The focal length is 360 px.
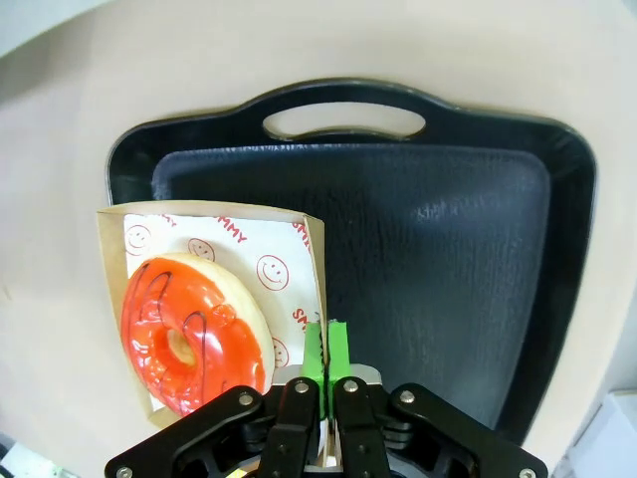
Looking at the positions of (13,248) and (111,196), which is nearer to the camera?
(111,196)

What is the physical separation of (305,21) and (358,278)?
0.504 feet

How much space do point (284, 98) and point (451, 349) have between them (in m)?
0.184

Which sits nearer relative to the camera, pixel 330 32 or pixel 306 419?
pixel 306 419

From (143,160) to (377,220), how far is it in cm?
14.7

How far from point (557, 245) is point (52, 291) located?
1.302 ft

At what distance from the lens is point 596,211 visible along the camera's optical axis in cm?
18.6

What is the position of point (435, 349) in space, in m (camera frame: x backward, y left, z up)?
(-0.226, -0.075, -0.068)

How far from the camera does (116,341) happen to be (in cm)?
26.7

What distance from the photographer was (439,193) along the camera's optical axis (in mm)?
194

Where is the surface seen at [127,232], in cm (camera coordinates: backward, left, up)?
(-16.7, 10.0, 0.8)

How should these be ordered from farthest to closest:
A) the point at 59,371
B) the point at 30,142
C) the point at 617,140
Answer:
the point at 59,371 > the point at 30,142 > the point at 617,140

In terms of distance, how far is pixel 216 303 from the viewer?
141 millimetres

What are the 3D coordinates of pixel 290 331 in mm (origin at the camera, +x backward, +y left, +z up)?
(-163, 15, -38)

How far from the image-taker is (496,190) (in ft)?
0.621

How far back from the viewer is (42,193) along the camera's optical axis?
231mm

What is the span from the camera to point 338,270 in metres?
0.216

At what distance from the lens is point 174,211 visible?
0.156 metres

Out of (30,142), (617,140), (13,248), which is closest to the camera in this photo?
(617,140)

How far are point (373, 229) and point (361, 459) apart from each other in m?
0.147

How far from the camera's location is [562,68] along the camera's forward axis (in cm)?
16.2

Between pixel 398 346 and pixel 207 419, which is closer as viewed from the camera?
pixel 207 419

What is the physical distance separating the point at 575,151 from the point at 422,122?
3.44 inches
